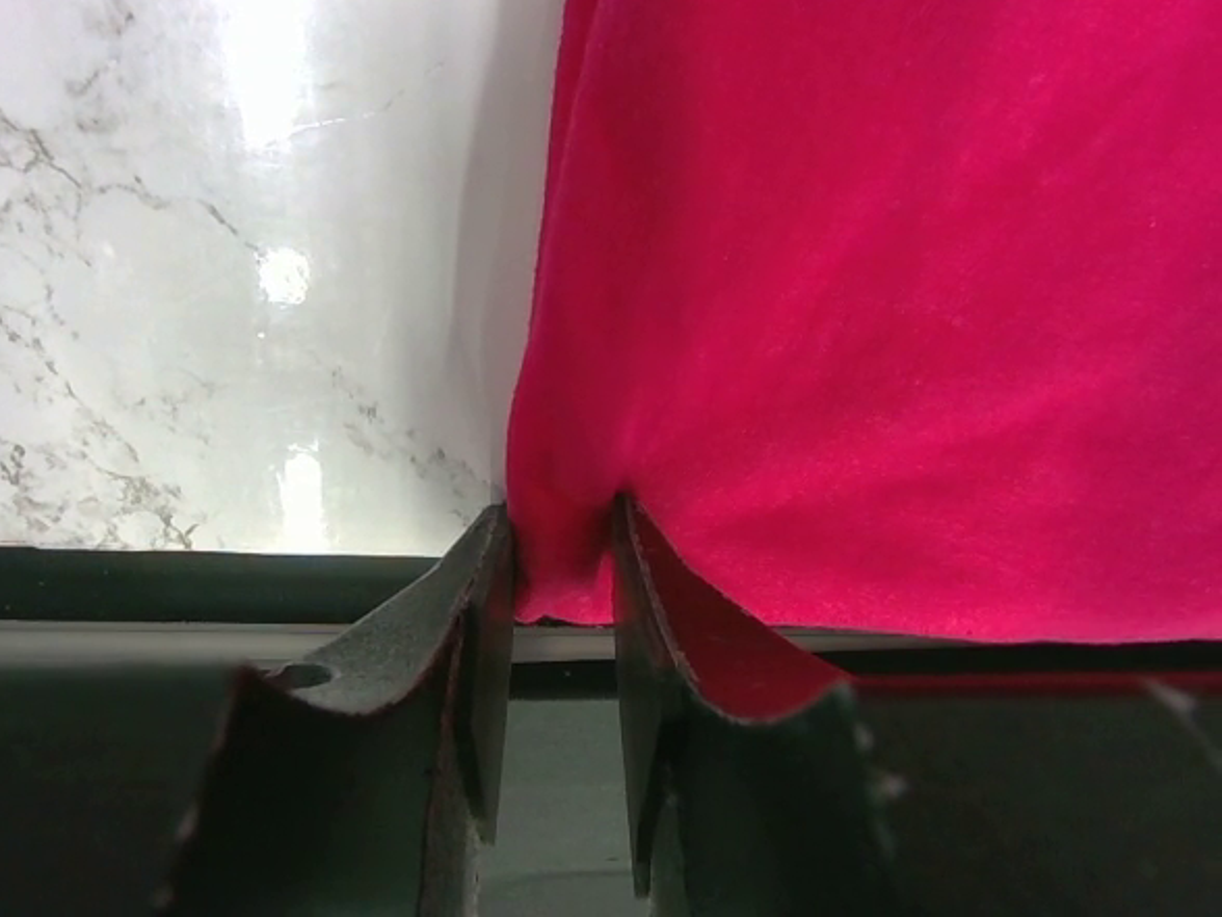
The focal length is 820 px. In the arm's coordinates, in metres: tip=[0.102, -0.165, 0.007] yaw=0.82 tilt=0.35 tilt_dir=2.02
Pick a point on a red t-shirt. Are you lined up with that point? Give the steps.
Red t-shirt: at (890, 273)
Spot straight below the gripper: (559, 523)
Offset right in the picture ≈ 0.051 m
Offset up in the picture ≈ 0.048 m
Picture right, in the arm's axes = (cos(yaw), sin(yaw)) = (cos(0.82), sin(0.82)) = (0.682, 0.731)
Picture up, in the arm's axes = (-sin(yaw), cos(yaw)) = (-0.731, 0.682)
Move = offset right × picture right + offset up × picture up = 0.051 × (0.682, 0.731) + 0.048 × (-0.731, 0.682) = (0.000, 0.070) m
New position = tip + move = (0.102, -0.165) + (0.000, 0.070) = (0.102, -0.095) m
Distance to move = √(0.000² + 0.070²) = 0.070 m
Lined up (within 0.02 m)? 0.070 ≥ 0.02, so no
